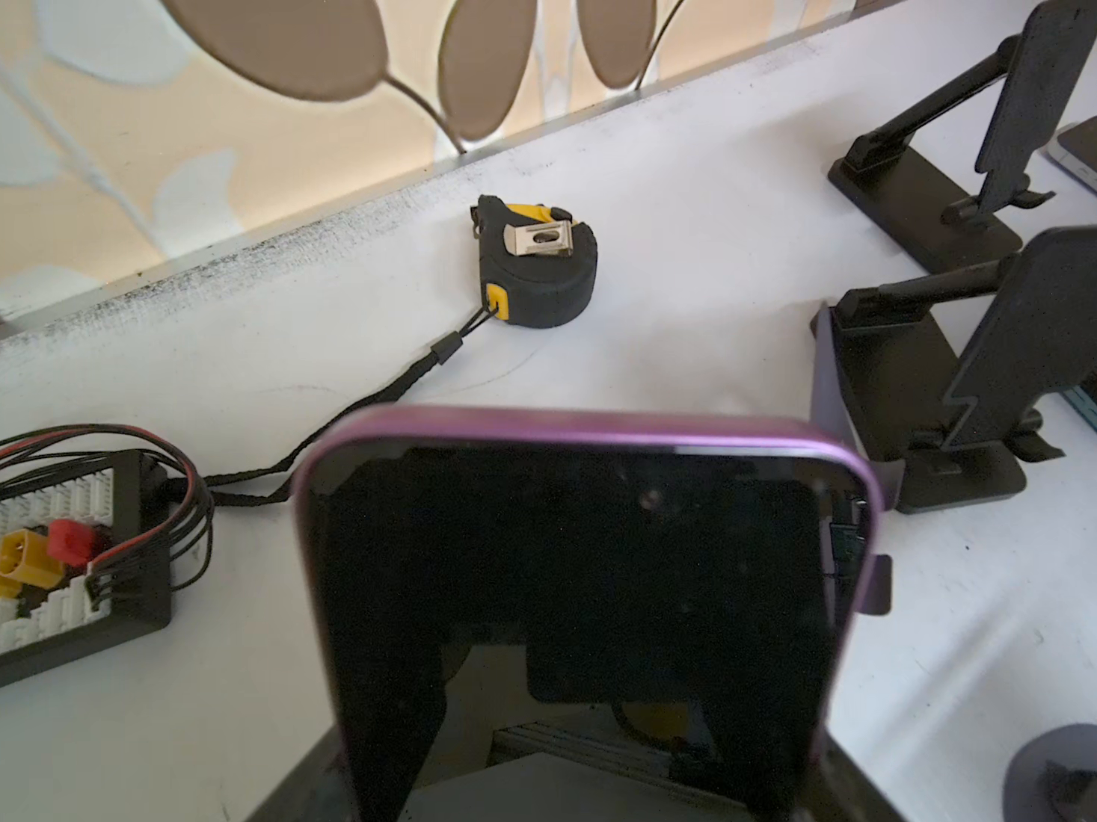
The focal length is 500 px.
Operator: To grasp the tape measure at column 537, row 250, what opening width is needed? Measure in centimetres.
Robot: About 5.9 centimetres.
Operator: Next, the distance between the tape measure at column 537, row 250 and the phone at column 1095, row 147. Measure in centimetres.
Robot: About 44.0 centimetres.
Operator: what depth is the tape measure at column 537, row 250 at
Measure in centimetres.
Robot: About 25.1 centimetres.
